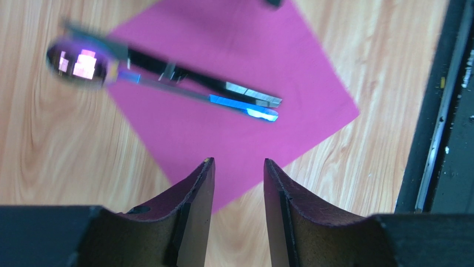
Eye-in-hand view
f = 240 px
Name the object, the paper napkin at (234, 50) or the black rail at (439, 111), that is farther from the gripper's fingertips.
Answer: black rail
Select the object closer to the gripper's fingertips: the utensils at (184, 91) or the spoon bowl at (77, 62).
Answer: utensils
